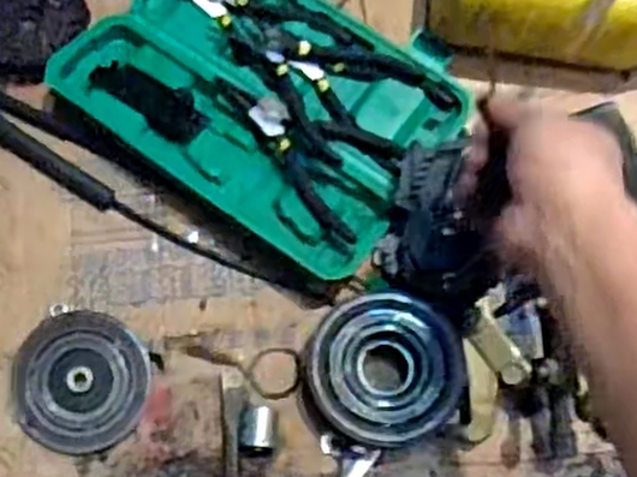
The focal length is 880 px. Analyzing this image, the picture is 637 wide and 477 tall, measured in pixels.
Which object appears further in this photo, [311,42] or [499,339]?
[311,42]

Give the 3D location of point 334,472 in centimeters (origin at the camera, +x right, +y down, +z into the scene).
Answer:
(1.1, 17.3, 64.9)

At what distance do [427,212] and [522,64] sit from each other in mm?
205

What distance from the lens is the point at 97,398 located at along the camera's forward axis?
2.108 ft

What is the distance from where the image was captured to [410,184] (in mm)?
657

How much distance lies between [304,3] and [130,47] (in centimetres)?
15.2

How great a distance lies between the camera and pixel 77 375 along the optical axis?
0.64m

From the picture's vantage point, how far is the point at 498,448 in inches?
26.11

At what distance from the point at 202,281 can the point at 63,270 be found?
0.11m

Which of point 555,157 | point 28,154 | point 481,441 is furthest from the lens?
point 28,154

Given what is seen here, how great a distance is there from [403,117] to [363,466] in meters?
0.28

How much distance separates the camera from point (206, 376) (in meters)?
0.66

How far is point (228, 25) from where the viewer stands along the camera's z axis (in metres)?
0.74

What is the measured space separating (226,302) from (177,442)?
11.4 centimetres

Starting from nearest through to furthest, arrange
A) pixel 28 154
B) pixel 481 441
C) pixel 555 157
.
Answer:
pixel 555 157, pixel 481 441, pixel 28 154

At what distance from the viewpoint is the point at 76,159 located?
0.71 meters

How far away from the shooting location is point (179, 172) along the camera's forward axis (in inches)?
26.90

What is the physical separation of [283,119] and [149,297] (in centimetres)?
17.5

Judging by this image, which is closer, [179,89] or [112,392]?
[112,392]

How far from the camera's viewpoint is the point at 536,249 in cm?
45.5

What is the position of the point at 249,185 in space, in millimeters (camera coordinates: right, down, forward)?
(-55, -41, 686)

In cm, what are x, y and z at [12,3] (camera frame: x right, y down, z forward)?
(-26.4, -20.3, 73.8)

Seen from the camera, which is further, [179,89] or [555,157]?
[179,89]
